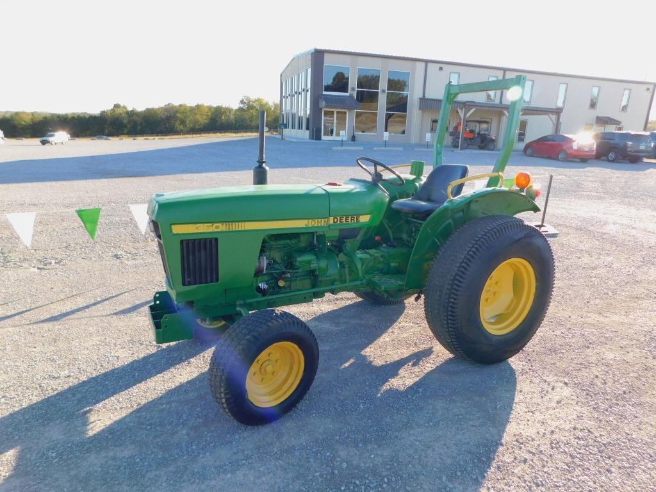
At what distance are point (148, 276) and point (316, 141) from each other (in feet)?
71.8

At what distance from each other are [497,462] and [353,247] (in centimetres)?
162

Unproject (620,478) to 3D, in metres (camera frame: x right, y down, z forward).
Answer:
(1.45, 1.15, 2.21)

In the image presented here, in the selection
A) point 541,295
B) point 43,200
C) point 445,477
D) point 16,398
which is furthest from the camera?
point 43,200

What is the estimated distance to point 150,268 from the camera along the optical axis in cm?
499

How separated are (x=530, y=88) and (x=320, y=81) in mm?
14138

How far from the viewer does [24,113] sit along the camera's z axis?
48.3 meters

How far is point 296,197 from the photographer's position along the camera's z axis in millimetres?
2889

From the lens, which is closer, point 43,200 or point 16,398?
point 16,398

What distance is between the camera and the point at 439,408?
2734mm

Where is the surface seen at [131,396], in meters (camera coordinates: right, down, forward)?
(-1.23, 0.94, 2.78)

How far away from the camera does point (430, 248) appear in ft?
10.7

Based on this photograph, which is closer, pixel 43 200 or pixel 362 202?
pixel 362 202

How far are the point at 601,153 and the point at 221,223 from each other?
70.9 feet

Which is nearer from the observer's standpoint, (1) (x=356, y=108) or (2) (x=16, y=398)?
(2) (x=16, y=398)

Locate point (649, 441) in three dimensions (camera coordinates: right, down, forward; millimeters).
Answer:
(1780, 1081, 2469)

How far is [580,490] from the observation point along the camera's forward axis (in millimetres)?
2145

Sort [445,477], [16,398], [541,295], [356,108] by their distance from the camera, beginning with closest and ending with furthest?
[445,477] → [16,398] → [541,295] → [356,108]

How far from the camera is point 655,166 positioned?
18.9 meters

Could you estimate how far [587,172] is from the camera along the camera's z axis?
15.3 meters

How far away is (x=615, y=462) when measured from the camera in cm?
231

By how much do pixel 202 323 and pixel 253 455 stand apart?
104 centimetres

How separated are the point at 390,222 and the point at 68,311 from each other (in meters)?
2.91
